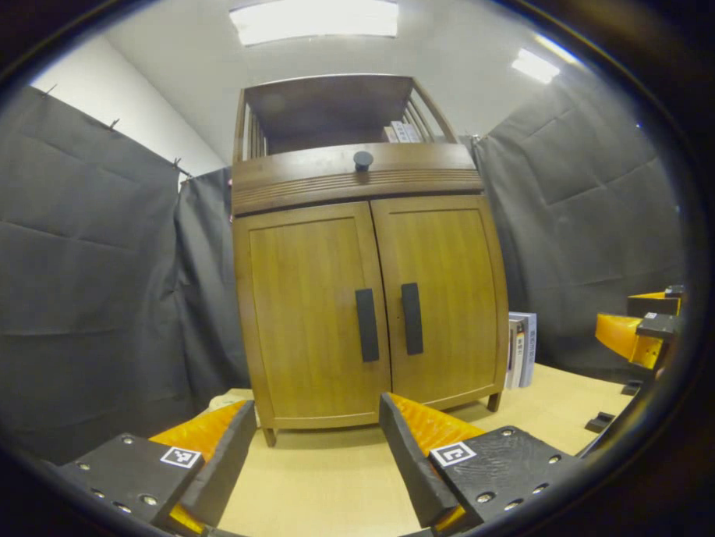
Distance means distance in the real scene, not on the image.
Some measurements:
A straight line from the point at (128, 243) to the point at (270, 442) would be 1.224 metres long.
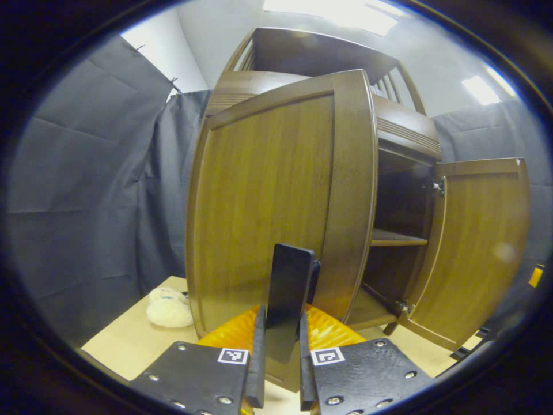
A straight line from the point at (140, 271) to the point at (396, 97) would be 1.665 metres long.
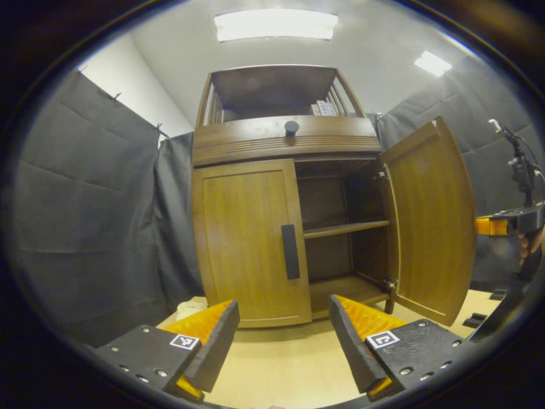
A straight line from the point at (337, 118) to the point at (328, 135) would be 0.099 metres long.
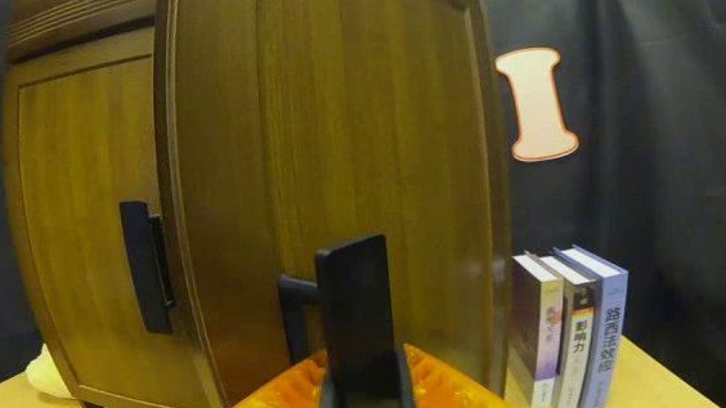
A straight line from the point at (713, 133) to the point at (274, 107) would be 0.772 metres long.
